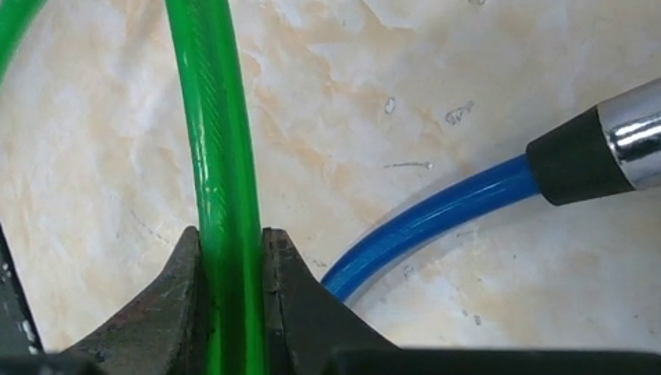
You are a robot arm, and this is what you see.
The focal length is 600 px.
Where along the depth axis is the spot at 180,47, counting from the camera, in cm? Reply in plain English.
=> In this image, the depth of the spot at 180,47 is roughly 11.3 cm.
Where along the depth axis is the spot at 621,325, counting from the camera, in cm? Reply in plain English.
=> In this image, the depth of the spot at 621,325 is roughly 18.1 cm.
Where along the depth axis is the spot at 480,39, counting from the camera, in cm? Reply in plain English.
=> In this image, the depth of the spot at 480,39 is roughly 19.5 cm.
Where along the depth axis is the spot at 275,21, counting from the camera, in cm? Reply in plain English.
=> In this image, the depth of the spot at 275,21 is roughly 24.2 cm.
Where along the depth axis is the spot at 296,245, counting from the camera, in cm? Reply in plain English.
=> In this image, the depth of the spot at 296,245 is roughly 24.5 cm.
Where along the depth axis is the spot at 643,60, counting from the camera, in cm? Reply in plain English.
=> In this image, the depth of the spot at 643,60 is roughly 17.1 cm.
